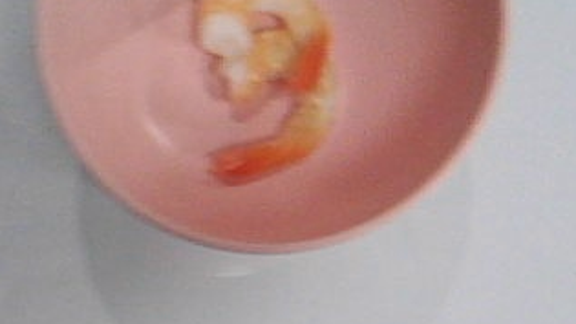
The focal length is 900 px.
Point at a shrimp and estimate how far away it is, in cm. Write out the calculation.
Location: (266, 33)
Endpoints: (222, 78), (329, 67)
Size in the image = √((329 − 222)² + (78 − 67)²) = 108 px
Physical size ≈ 3.6 cm
Depth = focal length × physical size / size in the image = 900 × 3.6 / 108 = 30.0 cm
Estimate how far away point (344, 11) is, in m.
0.302
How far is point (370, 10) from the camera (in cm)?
29.8
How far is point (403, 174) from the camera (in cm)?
26.7
